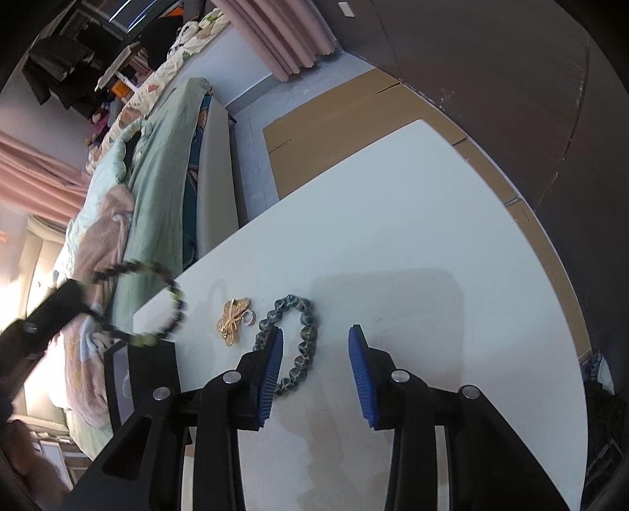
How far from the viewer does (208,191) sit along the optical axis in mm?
671

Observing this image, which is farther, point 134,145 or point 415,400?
point 134,145

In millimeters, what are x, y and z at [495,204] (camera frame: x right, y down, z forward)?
(116, -41, 119)

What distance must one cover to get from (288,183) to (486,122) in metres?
0.72

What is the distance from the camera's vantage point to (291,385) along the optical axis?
150 millimetres

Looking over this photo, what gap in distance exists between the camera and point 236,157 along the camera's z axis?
1108mm

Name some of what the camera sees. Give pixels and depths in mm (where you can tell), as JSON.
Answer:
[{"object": "grey-green beaded bracelet", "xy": [309, 332]}, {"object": "gold butterfly brooch", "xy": [234, 320], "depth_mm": 190}]

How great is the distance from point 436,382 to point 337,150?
0.86 metres

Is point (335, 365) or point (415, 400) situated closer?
point (415, 400)

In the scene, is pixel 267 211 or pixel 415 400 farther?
pixel 267 211

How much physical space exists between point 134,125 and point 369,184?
106.9 centimetres

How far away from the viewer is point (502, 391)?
0.09m

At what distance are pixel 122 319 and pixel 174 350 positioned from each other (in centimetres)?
22.5

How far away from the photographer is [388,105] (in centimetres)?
76.7

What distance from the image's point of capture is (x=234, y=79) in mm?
1123

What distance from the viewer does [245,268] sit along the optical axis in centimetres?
20.5

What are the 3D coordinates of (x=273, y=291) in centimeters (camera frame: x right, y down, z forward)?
(-3.2, 1.7, 18.3)

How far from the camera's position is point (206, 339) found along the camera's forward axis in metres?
0.20
